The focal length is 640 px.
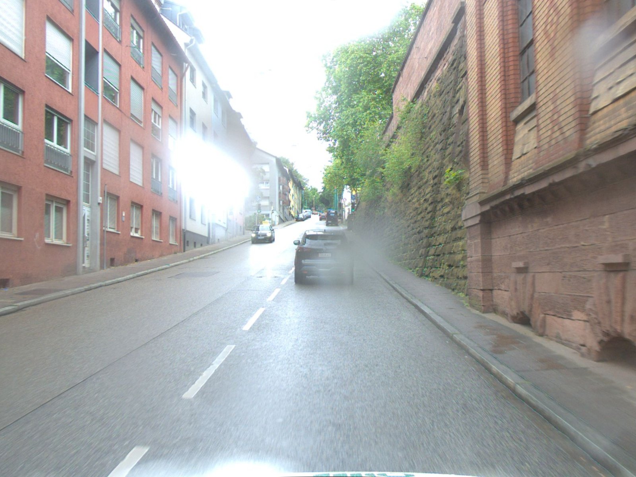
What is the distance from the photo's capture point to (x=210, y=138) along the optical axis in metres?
47.6

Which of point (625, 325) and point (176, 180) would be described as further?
point (176, 180)

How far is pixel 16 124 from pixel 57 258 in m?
4.36

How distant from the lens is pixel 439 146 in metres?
22.8

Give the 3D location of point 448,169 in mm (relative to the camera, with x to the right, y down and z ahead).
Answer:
(3958, -1999, 19407)

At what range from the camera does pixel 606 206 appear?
23.5 feet

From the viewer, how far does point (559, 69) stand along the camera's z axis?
28.0 ft

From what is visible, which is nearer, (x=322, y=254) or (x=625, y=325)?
(x=625, y=325)

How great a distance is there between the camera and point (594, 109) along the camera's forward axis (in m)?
7.41

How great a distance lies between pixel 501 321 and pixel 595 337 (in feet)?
11.3

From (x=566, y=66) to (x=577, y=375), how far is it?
386 centimetres

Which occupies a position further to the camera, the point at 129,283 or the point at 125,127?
the point at 125,127

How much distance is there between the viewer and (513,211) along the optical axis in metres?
10.3

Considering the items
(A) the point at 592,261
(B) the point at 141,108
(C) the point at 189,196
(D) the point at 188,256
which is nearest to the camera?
(A) the point at 592,261

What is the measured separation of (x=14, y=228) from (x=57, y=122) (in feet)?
14.4

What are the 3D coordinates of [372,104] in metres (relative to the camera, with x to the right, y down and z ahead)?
(4.92, -11.65, 58.26)

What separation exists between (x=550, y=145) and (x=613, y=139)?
6.23 ft

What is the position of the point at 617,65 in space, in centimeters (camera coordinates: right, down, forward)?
(341, -187, 724)

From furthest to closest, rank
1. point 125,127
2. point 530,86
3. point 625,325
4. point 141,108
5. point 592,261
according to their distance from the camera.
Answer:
point 141,108, point 125,127, point 530,86, point 592,261, point 625,325

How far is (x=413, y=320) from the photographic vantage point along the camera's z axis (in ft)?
39.9

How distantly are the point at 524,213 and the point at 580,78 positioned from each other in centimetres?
269

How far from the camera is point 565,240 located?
331 inches

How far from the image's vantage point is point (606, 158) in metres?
6.56
